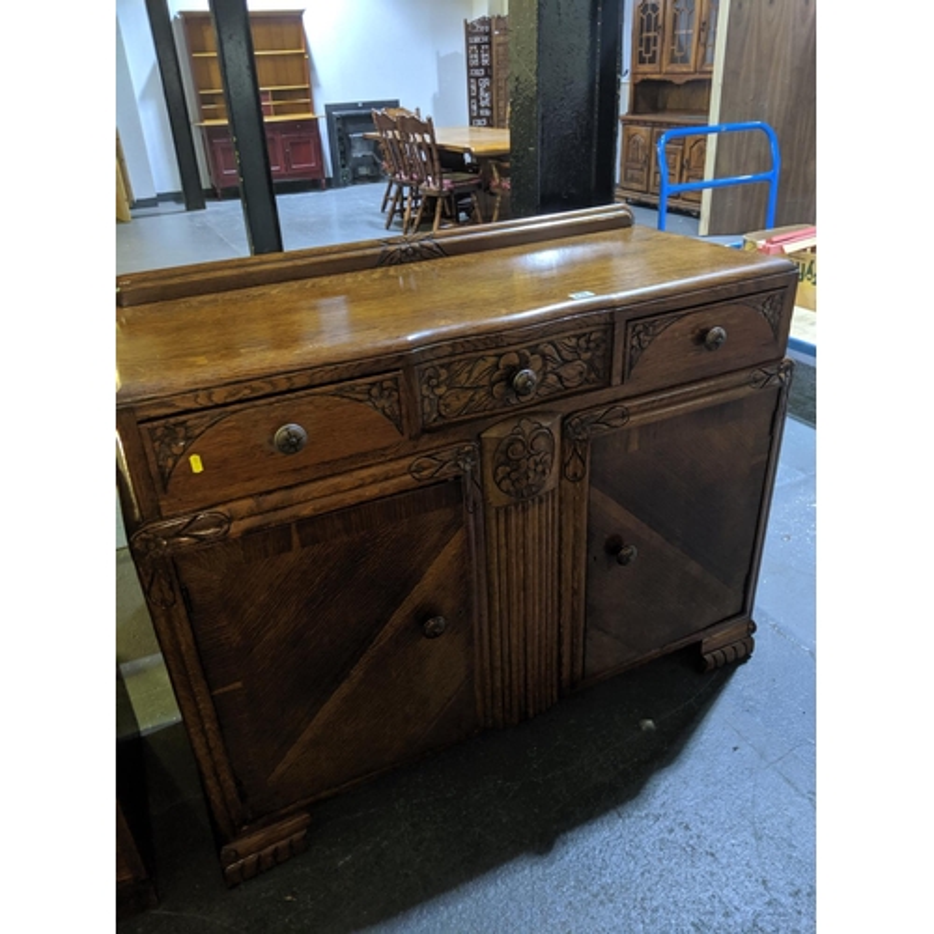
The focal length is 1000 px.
<question>The cabinet door panel at [337, 641] — depth? Tell me briefly.</question>
<answer>Maybe 5.1 feet.</answer>
<question>Which is farther from the spot the photo was taken from, point [654, 753] or the drawer with wooden knob at [269, 439]? Tell me briefly.</question>
<answer>Probably point [654, 753].</answer>
<question>Please verify whether the lens is less than 2.8 feet from the carved bracket foot at [264, 850]. Write 1 for yes and 0 for no.</question>
<answer>0</answer>
<question>What is the distance between the camera and the oak sideboard? Tell me briefly.</question>
<answer>Somewhere near 5.0 feet.</answer>
<question>Could you estimate how far point [232, 684] is from the camera? Tell me briefly.</question>
<answer>About 4.9 feet from the camera.</answer>
<question>Please tell me the depth of point [568, 600] as seen from the camera. Tell me briefly.</question>
<answer>Roughly 5.7 feet.</answer>
<question>From where this photo was taken, how far away is point [763, 312]? Tell me briefly.</question>
<answer>Approximately 5.4 feet.</answer>
